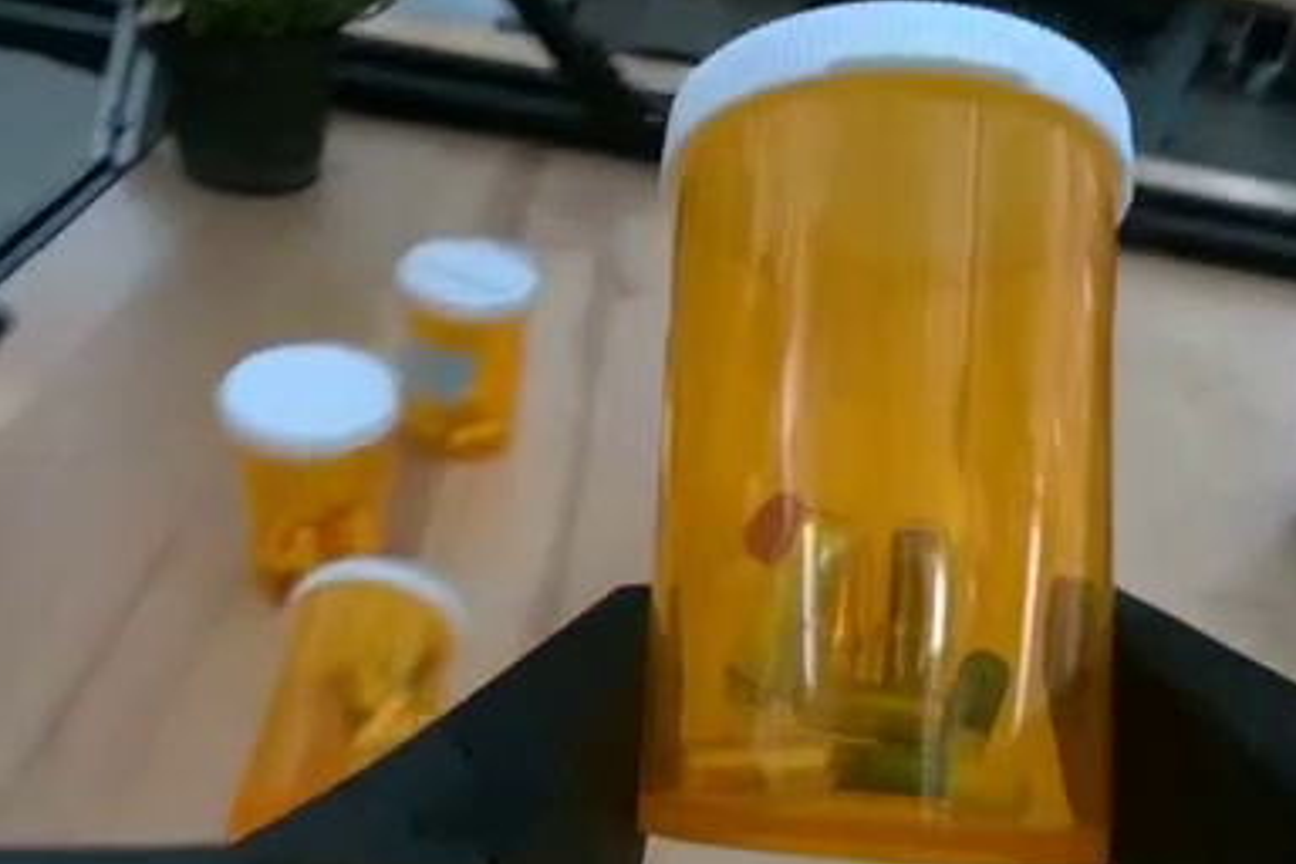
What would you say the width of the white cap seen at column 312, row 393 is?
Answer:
4.5cm
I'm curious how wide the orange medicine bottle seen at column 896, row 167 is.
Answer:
3.7cm
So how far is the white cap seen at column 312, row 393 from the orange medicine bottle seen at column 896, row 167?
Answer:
24.4cm
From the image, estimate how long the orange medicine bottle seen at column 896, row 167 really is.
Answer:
6.7cm
